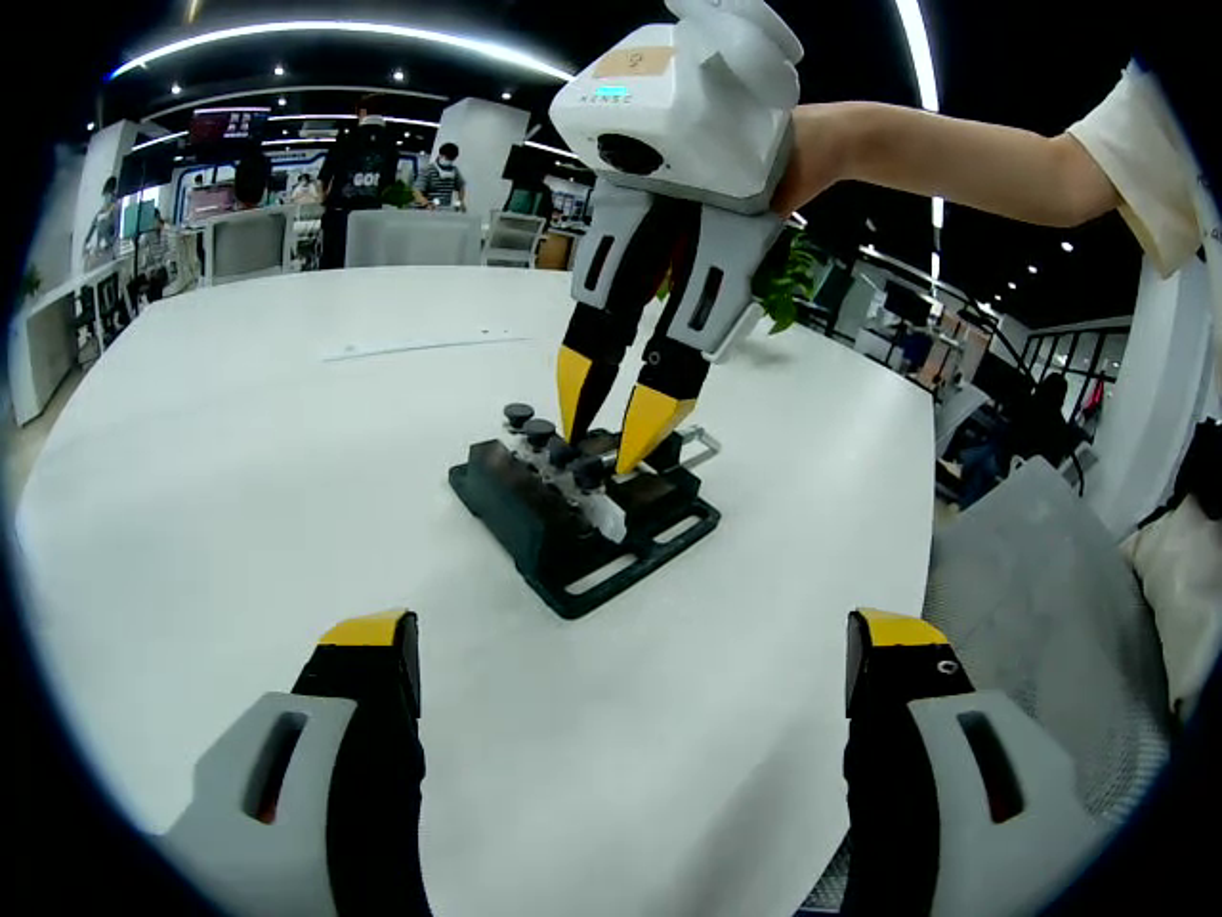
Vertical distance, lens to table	18 centimeters.
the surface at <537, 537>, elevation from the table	3 centimeters.
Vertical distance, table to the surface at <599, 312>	14 centimeters.
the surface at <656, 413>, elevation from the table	11 centimeters.
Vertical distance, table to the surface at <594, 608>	0 centimeters.
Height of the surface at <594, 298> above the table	14 centimeters.
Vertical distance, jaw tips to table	7 centimeters.
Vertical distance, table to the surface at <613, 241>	17 centimeters.
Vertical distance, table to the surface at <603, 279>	15 centimeters.
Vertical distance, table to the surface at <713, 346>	14 centimeters.
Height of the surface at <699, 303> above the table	16 centimeters.
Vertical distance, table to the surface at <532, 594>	0 centimeters.
